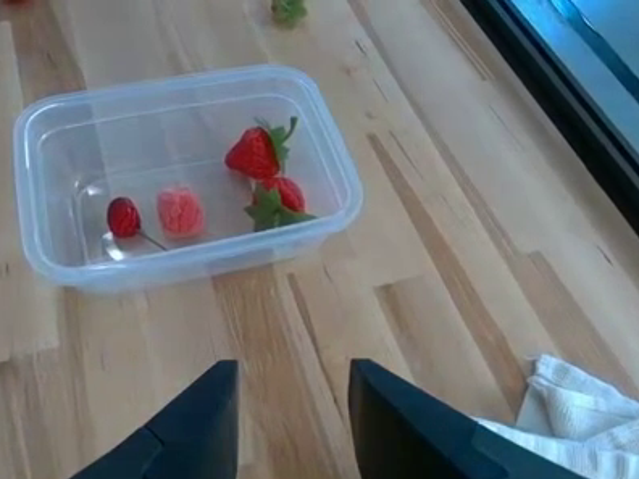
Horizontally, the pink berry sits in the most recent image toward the left.
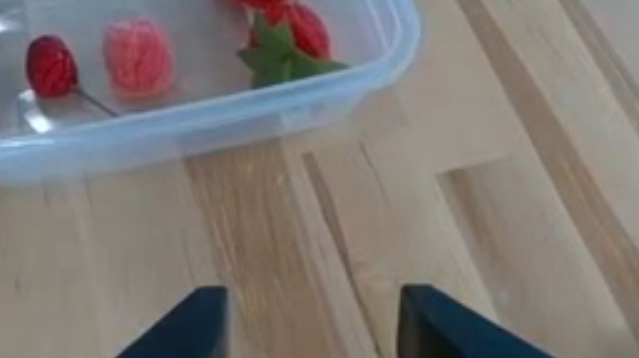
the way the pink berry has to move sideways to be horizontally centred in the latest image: right.
